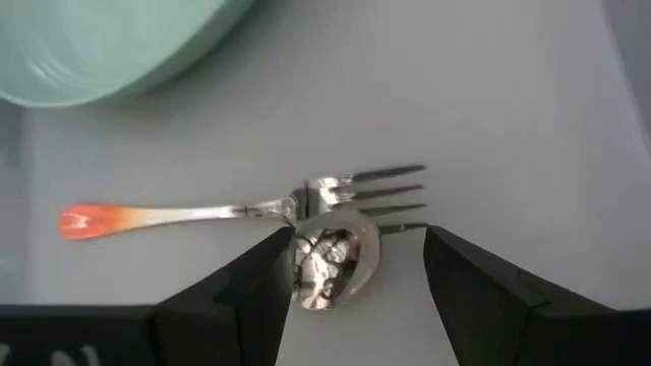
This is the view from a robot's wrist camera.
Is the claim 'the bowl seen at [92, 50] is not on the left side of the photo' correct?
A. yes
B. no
B.

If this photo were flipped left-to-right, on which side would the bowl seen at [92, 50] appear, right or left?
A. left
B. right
B.

